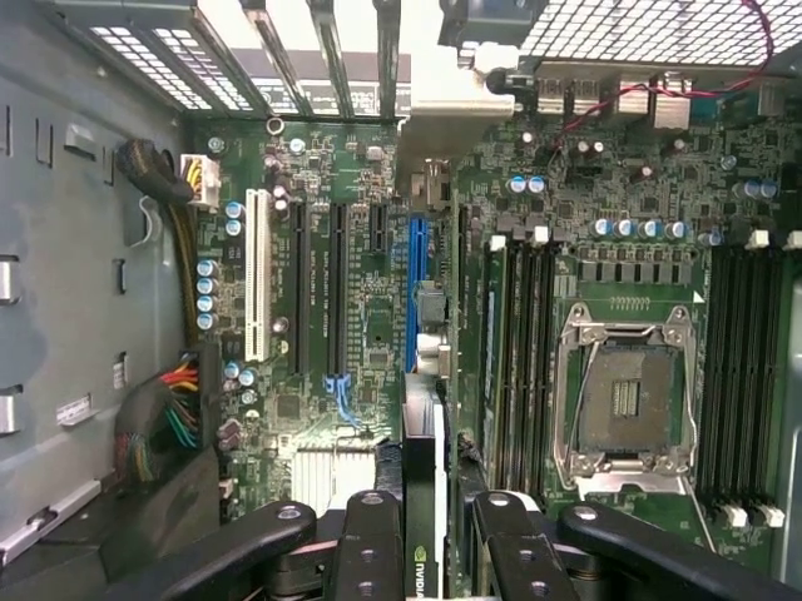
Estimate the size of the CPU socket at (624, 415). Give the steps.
Real size ≈ 8.7 cm
Edges: (624, 322), (624, 485)
Apparent size = 485 − 322 = 163 px
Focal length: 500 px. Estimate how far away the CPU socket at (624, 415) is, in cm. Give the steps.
Depth = focal length × real size ÷ apparent size = 500 × 8.7 ÷ 163 = 26.7 cm
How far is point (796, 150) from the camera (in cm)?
26.2
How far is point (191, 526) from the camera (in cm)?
20.9
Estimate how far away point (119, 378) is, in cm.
20.1
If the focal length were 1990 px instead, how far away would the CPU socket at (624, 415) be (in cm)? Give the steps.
Depth = focal length × real size ÷ apparent size = 1990 × 8.7 ÷ 163 = 106.2 cm
